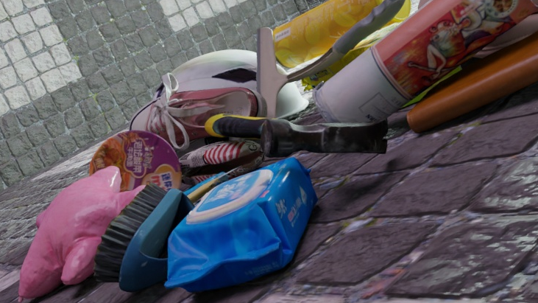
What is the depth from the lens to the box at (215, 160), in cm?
83.2
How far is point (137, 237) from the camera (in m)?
0.551
